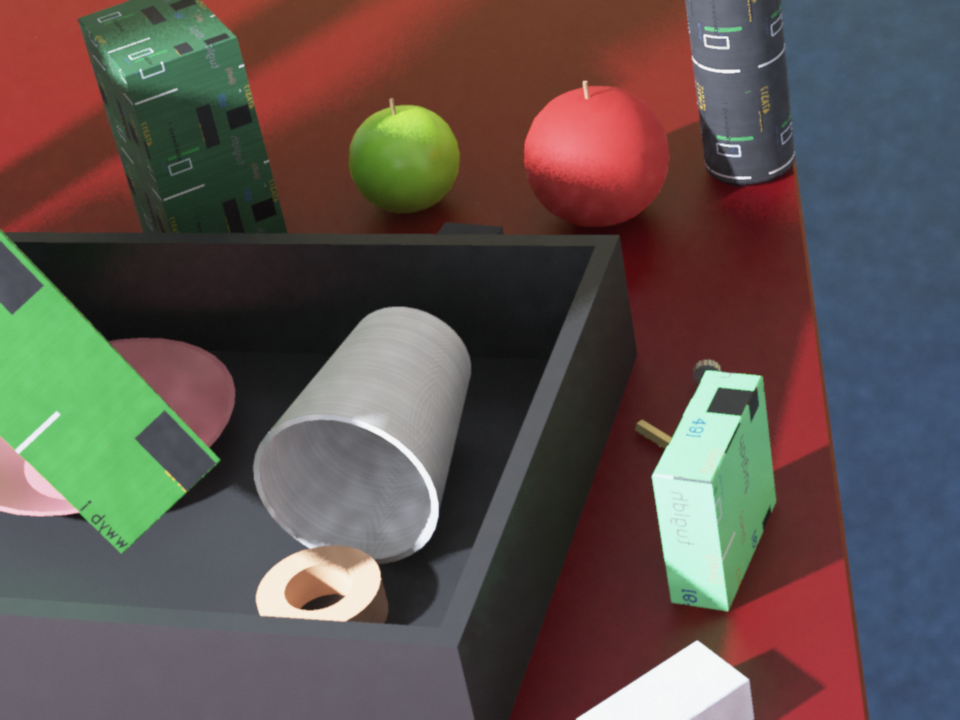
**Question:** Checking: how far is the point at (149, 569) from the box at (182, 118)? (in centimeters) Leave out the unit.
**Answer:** 27.2

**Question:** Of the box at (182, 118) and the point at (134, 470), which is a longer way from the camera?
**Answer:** box at (182, 118)

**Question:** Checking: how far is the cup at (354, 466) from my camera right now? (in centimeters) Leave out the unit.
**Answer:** 100.7

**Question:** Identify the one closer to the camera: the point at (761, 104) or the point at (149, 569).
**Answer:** point at (149, 569)

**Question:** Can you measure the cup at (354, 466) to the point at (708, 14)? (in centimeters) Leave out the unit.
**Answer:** 33.4

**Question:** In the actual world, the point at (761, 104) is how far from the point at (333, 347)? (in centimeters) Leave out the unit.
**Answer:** 28.2

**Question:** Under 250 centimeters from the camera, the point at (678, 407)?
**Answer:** yes

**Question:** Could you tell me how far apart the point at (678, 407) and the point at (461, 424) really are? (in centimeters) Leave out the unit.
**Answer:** 11.1

